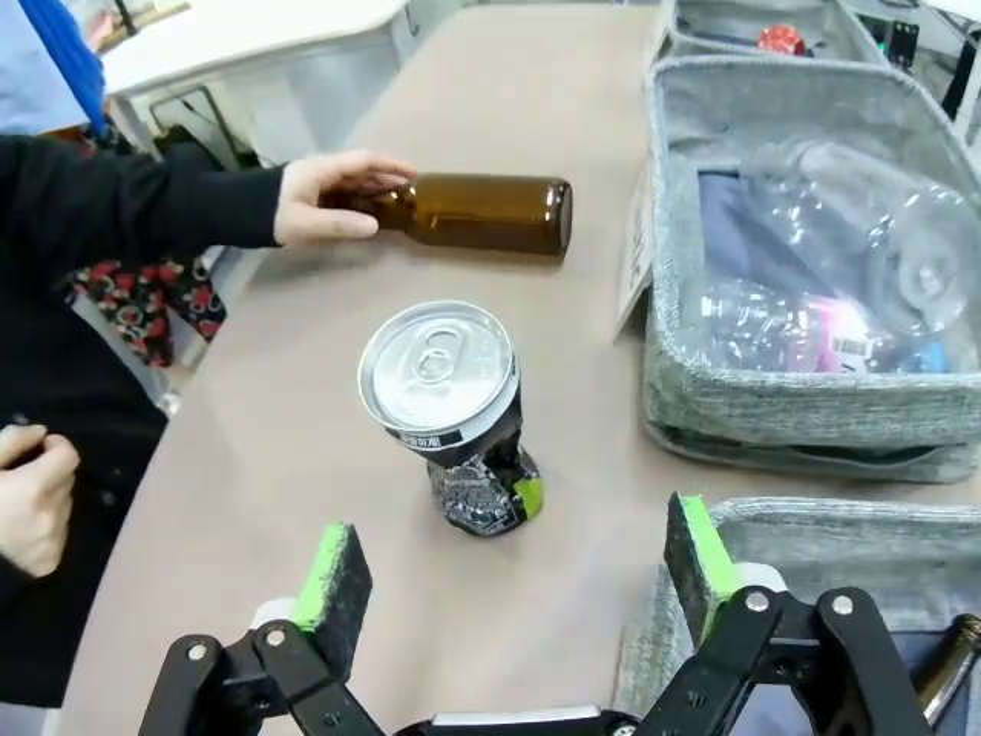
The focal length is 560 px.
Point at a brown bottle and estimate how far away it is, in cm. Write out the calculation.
Position in the image: (457, 210)
Edges: (443, 246), (449, 174)
Span in pixels = √((449 - 443)² + (246 - 174)²) = 72 px
Real span ≈ 5.2 cm
Distance from the camera = focal length × real span / span in pixels = 560 × 5.2 / 72 = 40.4 cm
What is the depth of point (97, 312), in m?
1.165
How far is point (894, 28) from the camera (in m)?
1.086
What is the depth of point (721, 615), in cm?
9.0
